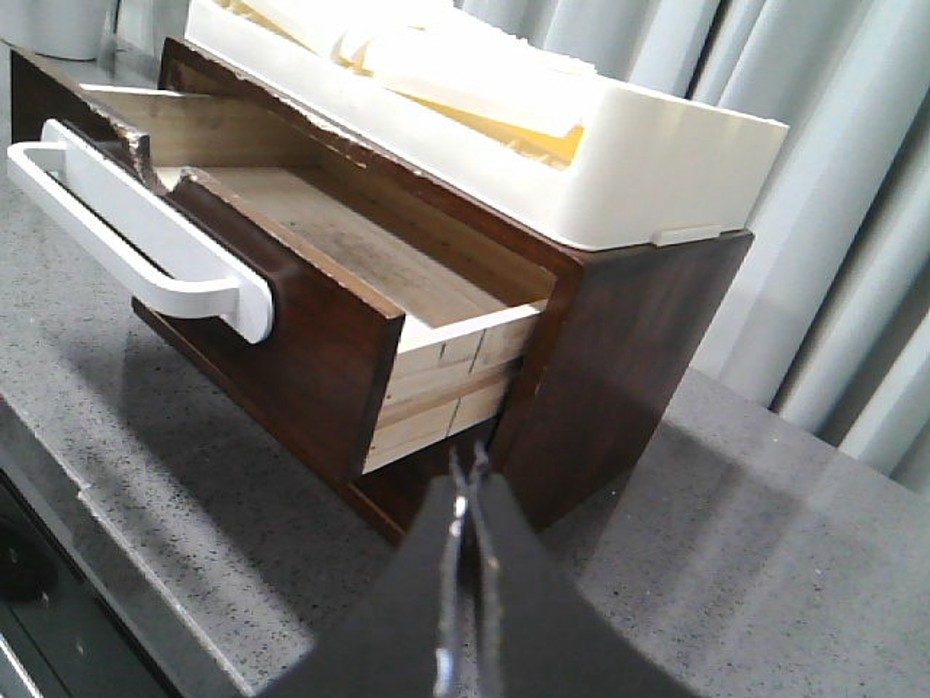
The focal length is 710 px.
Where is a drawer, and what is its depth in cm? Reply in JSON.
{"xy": [366, 323], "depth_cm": 25.7}
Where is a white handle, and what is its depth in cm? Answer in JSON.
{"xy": [221, 287], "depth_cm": 28.8}
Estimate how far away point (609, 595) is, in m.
0.445
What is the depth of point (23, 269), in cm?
56.4
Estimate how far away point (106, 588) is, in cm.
38.4
